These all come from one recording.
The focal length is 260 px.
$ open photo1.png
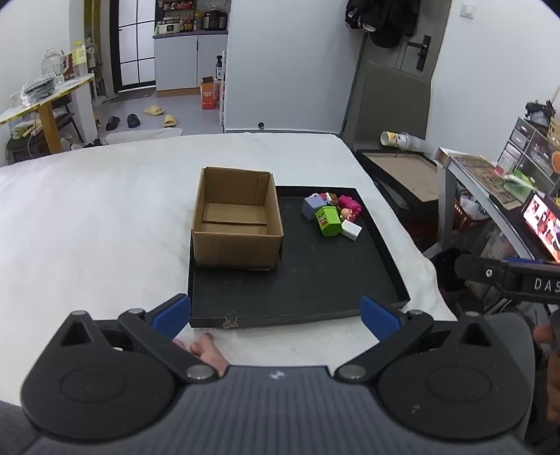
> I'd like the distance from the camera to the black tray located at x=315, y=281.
Maybe 509 mm.
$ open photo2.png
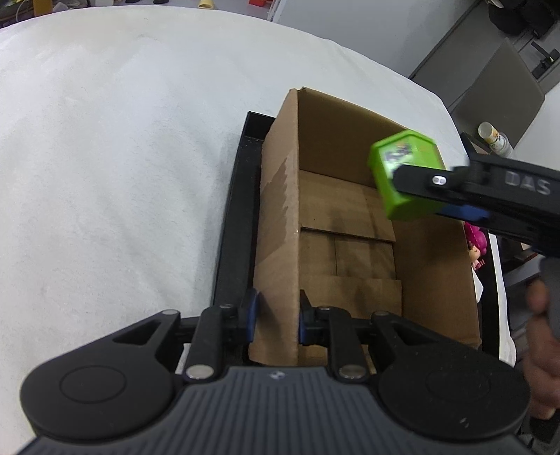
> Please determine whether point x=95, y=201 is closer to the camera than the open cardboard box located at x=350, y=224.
Yes.
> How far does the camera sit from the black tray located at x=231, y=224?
That's 234 mm.
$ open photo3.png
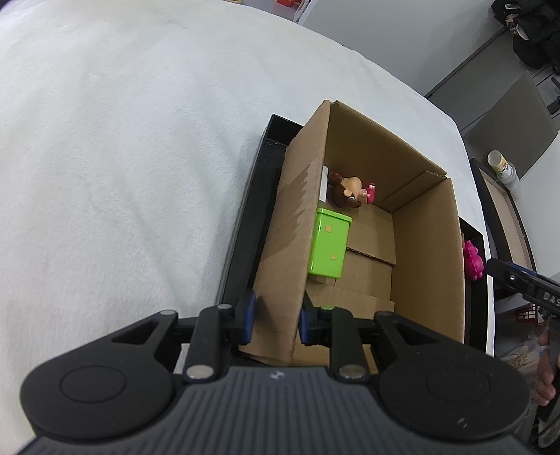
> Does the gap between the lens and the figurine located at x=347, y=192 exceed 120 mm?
Yes.
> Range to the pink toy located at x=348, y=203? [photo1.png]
Estimated at 650 mm.
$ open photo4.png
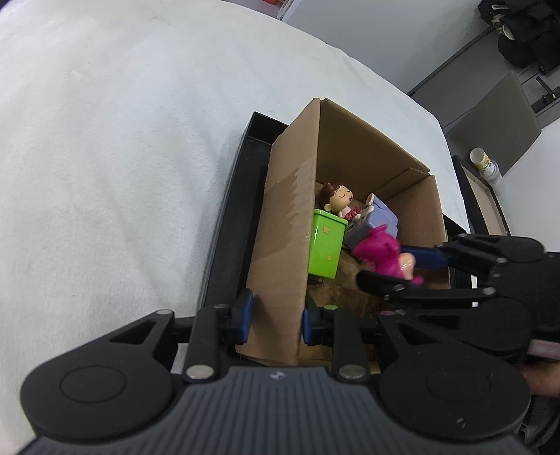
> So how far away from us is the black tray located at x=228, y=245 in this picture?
About 229 mm from the camera.
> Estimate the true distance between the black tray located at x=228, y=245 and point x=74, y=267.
I'd say 138 mm.
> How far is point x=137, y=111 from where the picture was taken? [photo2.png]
I'd estimate 250 mm.
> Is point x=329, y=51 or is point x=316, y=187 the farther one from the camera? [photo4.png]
Point x=329, y=51 sits farther back.
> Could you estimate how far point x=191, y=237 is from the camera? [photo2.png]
Point x=191, y=237 sits about 219 mm away.
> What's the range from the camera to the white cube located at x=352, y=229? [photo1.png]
Maybe 595 mm.
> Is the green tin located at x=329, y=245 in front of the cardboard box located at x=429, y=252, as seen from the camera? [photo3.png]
Yes.
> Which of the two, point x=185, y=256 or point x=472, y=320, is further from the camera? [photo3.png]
Farther: point x=472, y=320
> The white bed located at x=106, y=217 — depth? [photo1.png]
563 mm or so.
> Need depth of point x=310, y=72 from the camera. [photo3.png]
383 mm from the camera.
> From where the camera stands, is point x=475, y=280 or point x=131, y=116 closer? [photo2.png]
Closer: point x=131, y=116
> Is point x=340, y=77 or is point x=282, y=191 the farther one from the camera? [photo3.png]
The more distant is point x=340, y=77.
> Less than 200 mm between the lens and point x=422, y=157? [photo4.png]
No.
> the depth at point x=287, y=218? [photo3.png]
The depth is 174 mm.
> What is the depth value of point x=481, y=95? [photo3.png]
Point x=481, y=95 sits about 927 mm away.
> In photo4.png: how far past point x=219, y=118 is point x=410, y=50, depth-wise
Estimated 877 mm.
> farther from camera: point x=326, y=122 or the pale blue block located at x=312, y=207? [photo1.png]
It's point x=326, y=122.
